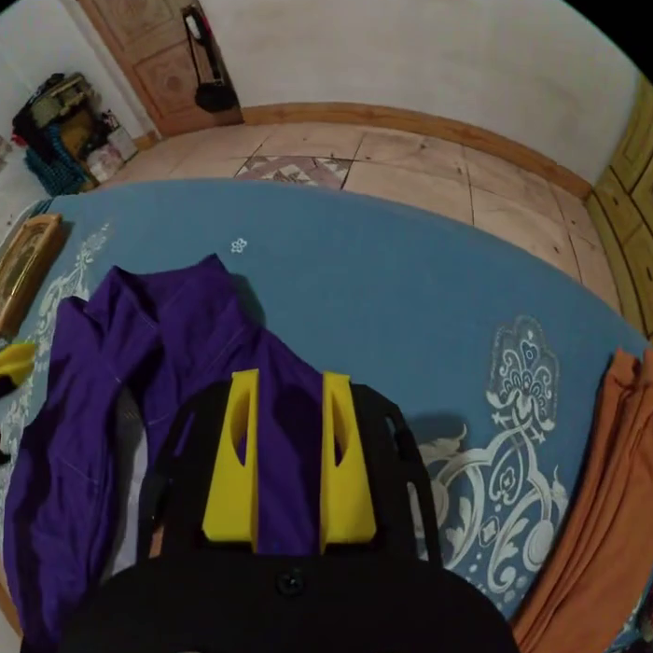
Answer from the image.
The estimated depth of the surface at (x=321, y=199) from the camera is 0.35 m.
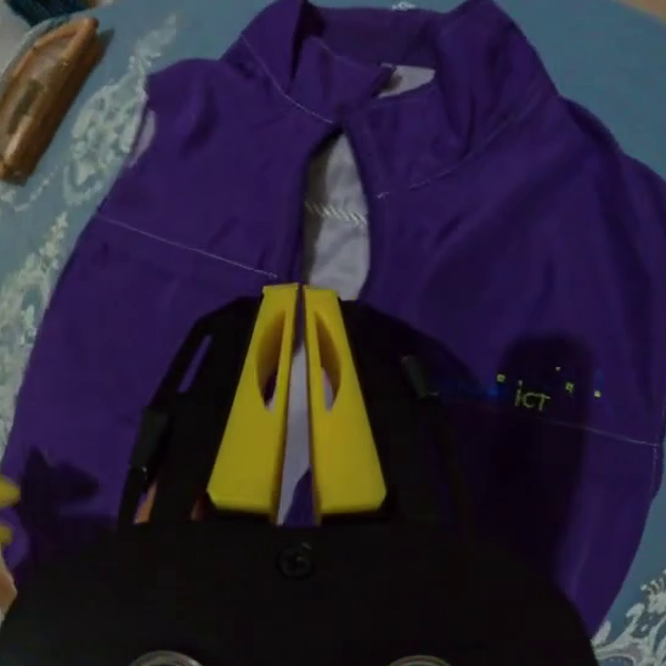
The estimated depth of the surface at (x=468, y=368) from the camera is 0.19 m.
